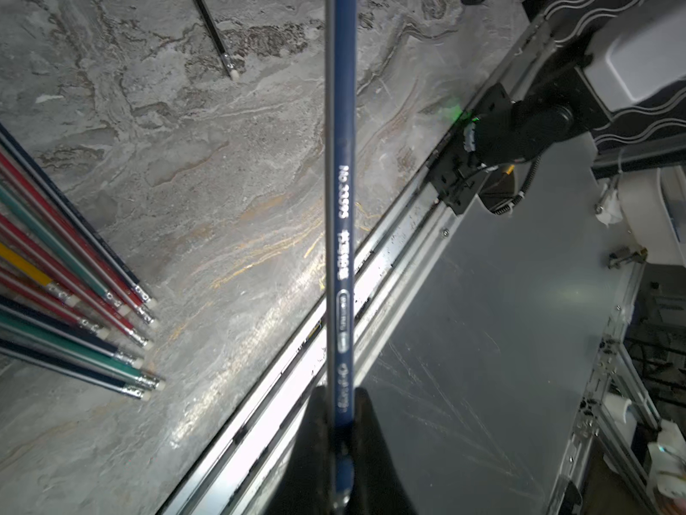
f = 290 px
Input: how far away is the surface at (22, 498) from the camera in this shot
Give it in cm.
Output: I'd say 18.7 cm.
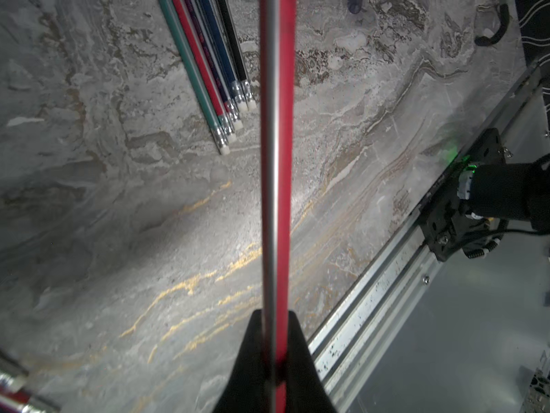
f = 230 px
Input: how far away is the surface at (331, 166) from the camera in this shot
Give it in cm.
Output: I'd say 20.9 cm.
